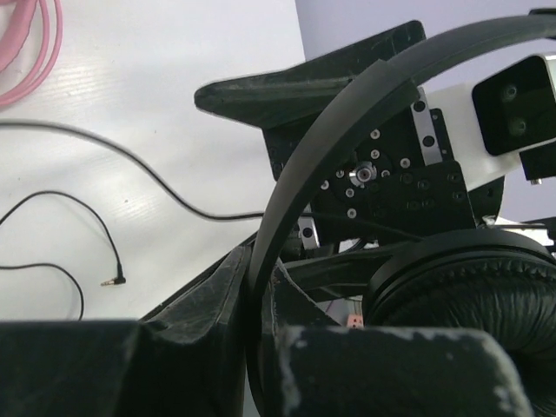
How far back from the lens is pixel (122,291)? Answer: 44.5 cm
How far back from the lens is pixel (268,310)? Answer: 8.5 cm
How far back from the lens is pixel (168,241)? Answer: 50.3 cm
How far back from the lens is pixel (539,115)? Answer: 18.2 cm
How far back from the lens is pixel (203,175)? Answer: 55.9 cm
How far back from the lens is pixel (18,273)? Answer: 35.1 cm
